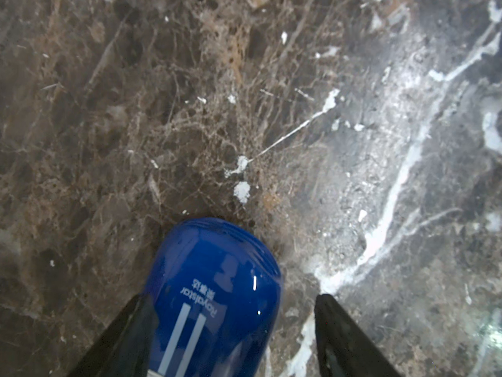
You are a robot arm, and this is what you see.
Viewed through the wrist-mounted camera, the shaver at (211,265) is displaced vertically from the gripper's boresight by 1 cm up.
